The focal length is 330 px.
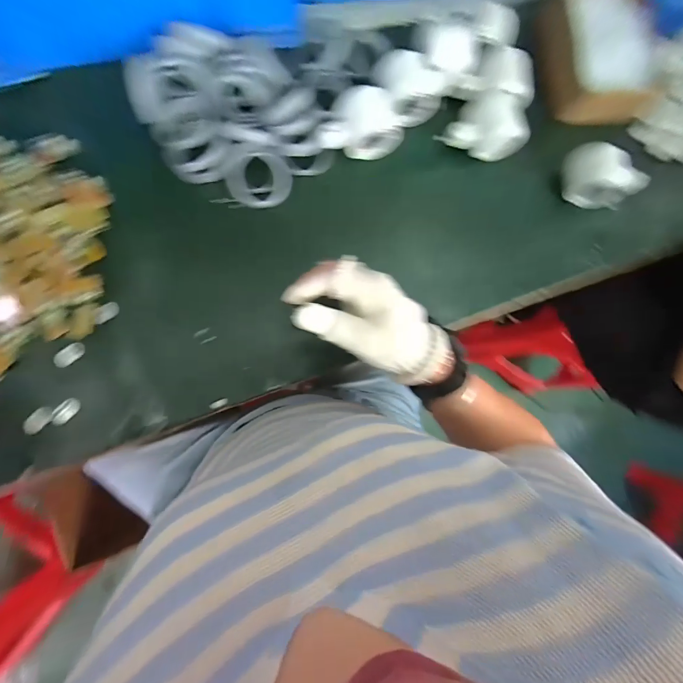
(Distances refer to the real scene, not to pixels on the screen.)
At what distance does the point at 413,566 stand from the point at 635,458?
1548 mm

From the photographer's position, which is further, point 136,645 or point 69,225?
point 69,225

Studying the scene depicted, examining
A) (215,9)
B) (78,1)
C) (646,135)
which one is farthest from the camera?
(646,135)

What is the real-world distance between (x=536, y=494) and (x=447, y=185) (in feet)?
1.319

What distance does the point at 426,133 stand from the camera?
451 millimetres

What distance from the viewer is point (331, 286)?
27.6 centimetres

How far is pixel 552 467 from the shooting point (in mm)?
301

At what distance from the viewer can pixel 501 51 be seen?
15.66 inches

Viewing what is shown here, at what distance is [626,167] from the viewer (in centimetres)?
40.1

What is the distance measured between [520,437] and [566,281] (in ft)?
0.722

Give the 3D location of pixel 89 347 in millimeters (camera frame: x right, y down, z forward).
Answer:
(-265, 6, 344)

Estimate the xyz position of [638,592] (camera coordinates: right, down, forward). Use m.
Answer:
(0.144, 0.121, 0.158)

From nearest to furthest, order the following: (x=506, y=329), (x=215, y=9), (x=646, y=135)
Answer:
(x=215, y=9), (x=646, y=135), (x=506, y=329)

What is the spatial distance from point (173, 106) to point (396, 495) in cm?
44.0

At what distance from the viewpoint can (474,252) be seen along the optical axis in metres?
0.452

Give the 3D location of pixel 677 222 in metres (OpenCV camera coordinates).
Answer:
(0.462, -0.164, 0.450)

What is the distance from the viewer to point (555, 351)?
89.2cm

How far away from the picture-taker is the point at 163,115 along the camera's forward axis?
352 millimetres

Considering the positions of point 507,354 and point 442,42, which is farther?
point 507,354

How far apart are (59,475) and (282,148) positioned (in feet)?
2.858

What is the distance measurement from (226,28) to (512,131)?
34.8cm

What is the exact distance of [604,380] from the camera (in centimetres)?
90.3

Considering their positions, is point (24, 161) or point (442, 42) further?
point (442, 42)
